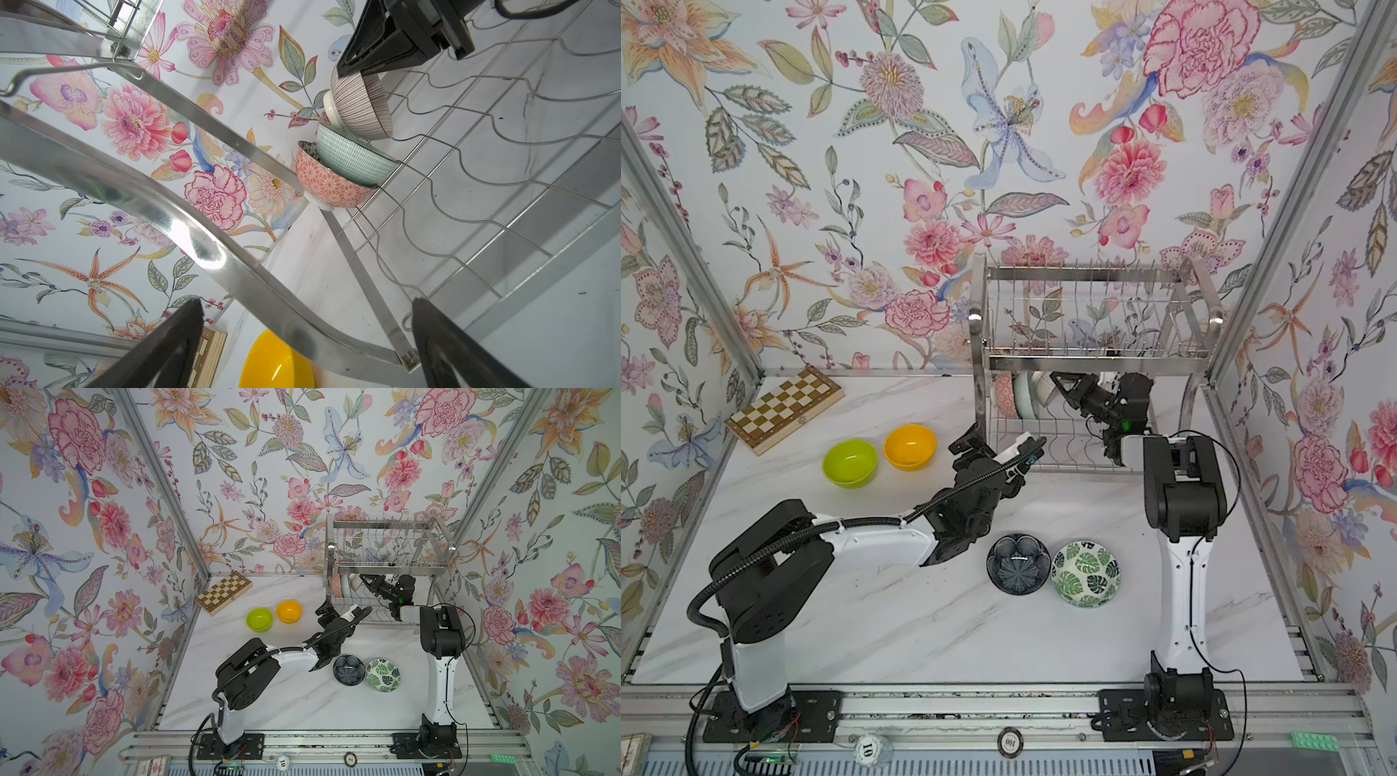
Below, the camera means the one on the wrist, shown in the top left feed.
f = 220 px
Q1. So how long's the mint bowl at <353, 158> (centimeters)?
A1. 9.7 cm.

